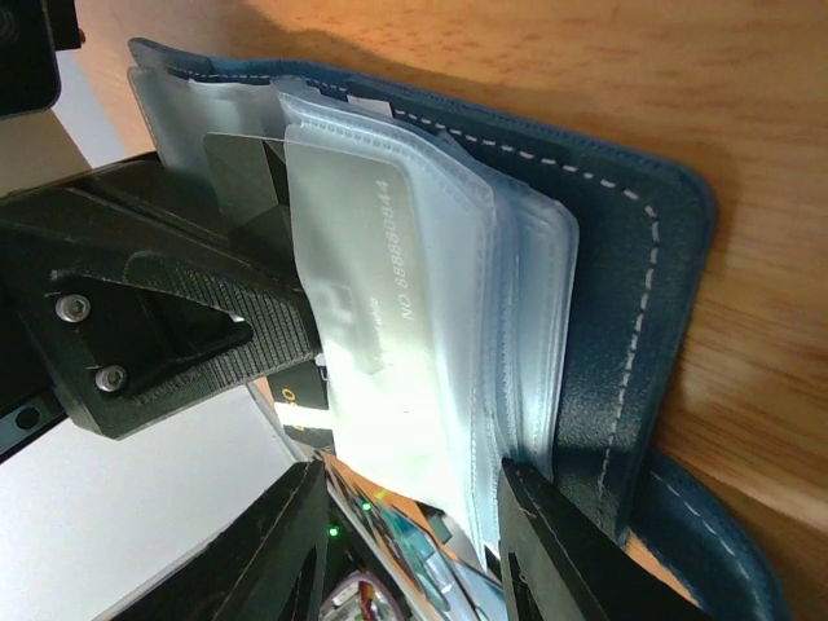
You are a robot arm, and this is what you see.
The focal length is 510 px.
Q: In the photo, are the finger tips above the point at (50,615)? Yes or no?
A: yes
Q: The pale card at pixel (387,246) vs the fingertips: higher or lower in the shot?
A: higher
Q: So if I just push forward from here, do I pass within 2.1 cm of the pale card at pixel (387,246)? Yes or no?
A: no
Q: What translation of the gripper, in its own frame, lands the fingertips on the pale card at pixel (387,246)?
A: left: 0.4 cm / up: 4.5 cm / forward: 0.6 cm
